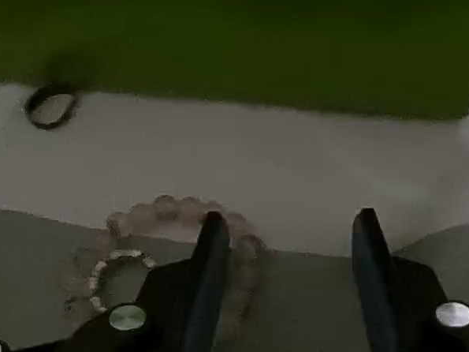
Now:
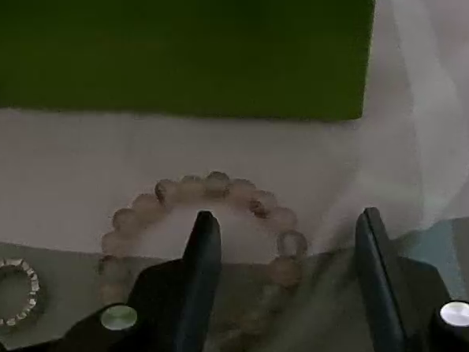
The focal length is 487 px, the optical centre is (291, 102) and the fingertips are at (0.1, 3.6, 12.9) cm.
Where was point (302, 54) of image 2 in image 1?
[420, 55]
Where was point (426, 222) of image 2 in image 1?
out of view
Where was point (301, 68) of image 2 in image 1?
[417, 67]
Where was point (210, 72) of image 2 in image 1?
[327, 66]
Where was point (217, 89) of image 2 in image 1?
[332, 83]
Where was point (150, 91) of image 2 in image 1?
[262, 82]
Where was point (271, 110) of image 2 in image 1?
[381, 107]
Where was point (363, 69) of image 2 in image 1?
out of view
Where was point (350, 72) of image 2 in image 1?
[464, 73]
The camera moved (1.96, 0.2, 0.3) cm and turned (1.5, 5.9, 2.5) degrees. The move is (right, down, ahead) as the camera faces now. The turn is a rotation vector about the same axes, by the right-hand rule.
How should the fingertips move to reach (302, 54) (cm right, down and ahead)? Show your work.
Match in image 1: (420, 55)
Lens distortion: small
With the camera's turn undone = (420, 55) rotated by (-1.5, -5.9, -2.5) degrees = (366, 64)
Disparity in x = 366 − 302 = 64 px
Pixels from centre = 366 − 291 = 75 px
Depth = (focal length × move right − pixels from centre × move ahead) ÷ disparity = (487 × 1.96 − 75 × 0.3) ÷ 64 = (954.52 − 22.5) ÷ 64 = 932.02 ÷ 64 = 14.6 cm
Right of the camera = (x − centre x) × depth ÷ focal length = (302 − 291) × 14.6 ÷ 487 = 0.3 cm
Down from the camera = (y − centre y) × depth ÷ focal length = (54 − 102) × 14.6 ÷ 487 = -1.4 cm
From the fingertips = (right, down, depth) − fingertips = (0.3, -1.4, 14.6) − (0.1, 3.6, 12.9) = (0.2, -5.0, 1.7) cm
Would closing now pinch that exact spot? no
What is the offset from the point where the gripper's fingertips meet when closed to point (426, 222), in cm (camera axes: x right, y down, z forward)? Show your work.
Match in image 1: out of view, so can't triangulate
Depth ≈ 13.6 cm
Right of the camera ≈ 4.0 cm
Down from the camera ≈ 3.5 cm
From the fingertips = (right, down, depth) − fingertips = (4.0, 3.5, 13.6) − (0.1, 3.6, 12.9) = (3.9, -0.1, 0.7) cm
Would closing now pinch that exact spot? maybe
